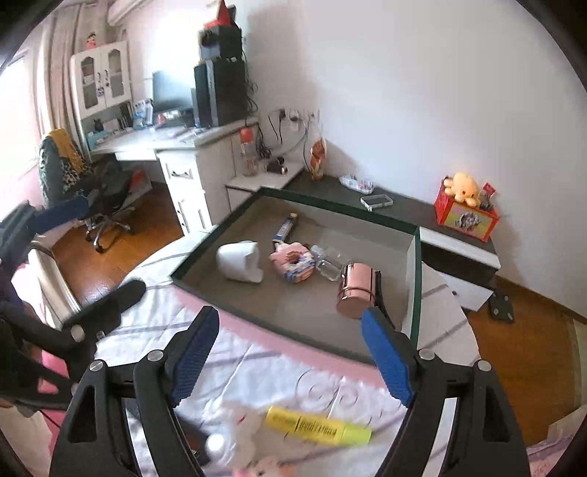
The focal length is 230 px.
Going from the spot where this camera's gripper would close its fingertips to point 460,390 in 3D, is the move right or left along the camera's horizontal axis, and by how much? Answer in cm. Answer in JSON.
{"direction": "right", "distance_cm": 6.3}

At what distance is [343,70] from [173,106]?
1.10 metres

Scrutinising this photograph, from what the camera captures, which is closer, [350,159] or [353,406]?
[353,406]

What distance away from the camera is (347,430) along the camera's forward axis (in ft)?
0.51

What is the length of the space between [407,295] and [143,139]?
1508mm

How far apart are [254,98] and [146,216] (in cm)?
135.4

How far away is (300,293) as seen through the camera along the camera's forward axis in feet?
0.95

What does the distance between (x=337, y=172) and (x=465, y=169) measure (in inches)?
29.20

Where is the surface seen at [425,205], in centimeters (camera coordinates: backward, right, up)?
(-105.4, 73.9, 25.1)

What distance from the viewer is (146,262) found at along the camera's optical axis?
33.2cm

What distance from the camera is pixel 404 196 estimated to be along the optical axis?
111.1 centimetres

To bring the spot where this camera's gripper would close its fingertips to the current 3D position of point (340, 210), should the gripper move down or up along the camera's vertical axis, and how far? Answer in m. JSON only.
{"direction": "up", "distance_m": 0.103}

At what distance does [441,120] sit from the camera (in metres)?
0.78

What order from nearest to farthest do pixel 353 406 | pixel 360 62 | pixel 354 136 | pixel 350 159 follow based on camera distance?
pixel 353 406 < pixel 360 62 < pixel 354 136 < pixel 350 159

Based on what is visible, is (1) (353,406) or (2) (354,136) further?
(2) (354,136)

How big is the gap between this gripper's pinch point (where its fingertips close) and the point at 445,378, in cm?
9.1

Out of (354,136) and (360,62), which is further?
(354,136)

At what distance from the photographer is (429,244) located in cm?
85.9

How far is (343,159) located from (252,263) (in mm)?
1082

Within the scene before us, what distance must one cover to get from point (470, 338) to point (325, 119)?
117.0 centimetres

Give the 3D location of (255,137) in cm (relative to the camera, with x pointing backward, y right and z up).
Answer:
(-123.2, -19.9, 69.1)

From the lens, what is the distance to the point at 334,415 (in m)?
0.18

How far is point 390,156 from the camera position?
1033mm

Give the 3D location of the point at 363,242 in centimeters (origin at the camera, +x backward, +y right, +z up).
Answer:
(-36.2, 12.3, 1.5)

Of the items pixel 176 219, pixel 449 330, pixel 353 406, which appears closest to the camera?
pixel 353 406

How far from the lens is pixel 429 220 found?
3.129 ft

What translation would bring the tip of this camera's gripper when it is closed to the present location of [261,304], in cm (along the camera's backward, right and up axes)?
(-14.6, -3.6, -2.9)
